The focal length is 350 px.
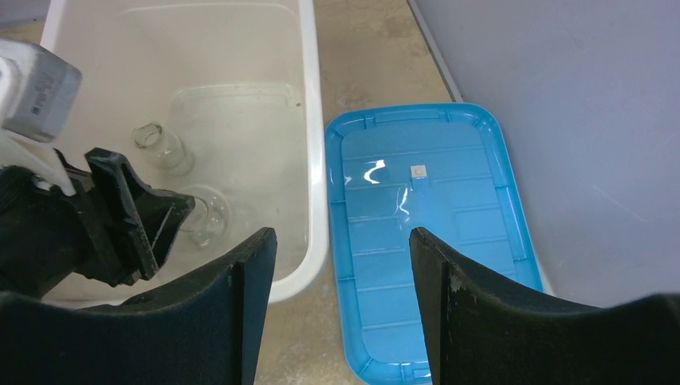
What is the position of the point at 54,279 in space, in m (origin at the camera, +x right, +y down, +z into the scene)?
(-0.167, 0.047, 0.195)

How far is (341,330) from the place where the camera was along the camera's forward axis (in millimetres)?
396

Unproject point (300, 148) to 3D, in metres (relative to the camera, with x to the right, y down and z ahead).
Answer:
(-0.061, -0.064, 0.460)

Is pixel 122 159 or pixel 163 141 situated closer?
pixel 122 159

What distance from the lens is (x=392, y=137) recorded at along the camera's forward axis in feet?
1.527

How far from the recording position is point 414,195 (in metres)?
0.441

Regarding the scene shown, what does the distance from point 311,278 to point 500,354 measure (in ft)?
0.609

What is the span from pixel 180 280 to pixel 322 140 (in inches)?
7.65

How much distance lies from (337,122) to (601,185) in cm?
30.9

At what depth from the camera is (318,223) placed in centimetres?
25.0

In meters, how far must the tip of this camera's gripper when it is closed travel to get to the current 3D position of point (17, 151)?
0.166

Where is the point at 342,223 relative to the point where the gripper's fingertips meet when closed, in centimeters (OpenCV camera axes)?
(-0.4, 1.6, 27.8)

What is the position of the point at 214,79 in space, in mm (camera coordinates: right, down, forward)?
(-182, -162, 475)

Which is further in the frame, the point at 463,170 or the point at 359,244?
the point at 463,170

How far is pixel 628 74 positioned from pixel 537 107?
0.377ft

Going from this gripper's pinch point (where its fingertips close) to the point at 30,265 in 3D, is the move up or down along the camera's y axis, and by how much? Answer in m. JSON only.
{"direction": "down", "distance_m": 0.020}

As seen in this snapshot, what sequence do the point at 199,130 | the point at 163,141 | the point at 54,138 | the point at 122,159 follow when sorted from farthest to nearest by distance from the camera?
the point at 199,130, the point at 163,141, the point at 122,159, the point at 54,138

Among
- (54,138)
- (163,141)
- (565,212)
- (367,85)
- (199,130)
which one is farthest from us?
(367,85)

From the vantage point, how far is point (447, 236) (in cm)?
42.6

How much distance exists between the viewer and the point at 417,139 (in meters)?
0.466

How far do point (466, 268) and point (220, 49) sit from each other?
0.432 meters

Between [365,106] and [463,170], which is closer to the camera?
[463,170]

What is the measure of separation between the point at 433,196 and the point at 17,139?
0.387 m

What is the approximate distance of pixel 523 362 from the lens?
58 millimetres

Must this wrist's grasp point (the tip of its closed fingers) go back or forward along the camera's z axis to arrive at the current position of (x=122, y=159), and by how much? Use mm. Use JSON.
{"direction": "forward", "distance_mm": 50}

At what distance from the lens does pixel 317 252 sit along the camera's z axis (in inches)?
9.60

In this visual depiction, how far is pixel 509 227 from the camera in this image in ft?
1.418
